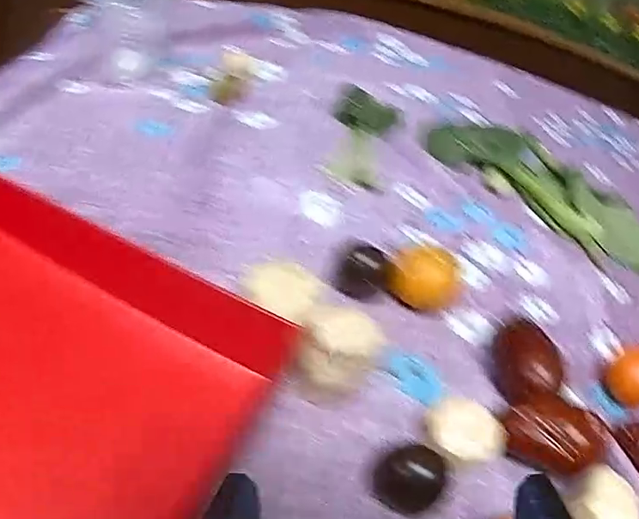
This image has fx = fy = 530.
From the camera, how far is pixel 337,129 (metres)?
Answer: Around 0.388 m.
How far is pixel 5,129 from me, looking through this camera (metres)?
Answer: Maybe 0.319 m.
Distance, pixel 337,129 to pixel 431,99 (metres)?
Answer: I get 0.145 m.
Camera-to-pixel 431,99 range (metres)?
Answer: Pixel 431,99 sits about 0.485 m away.
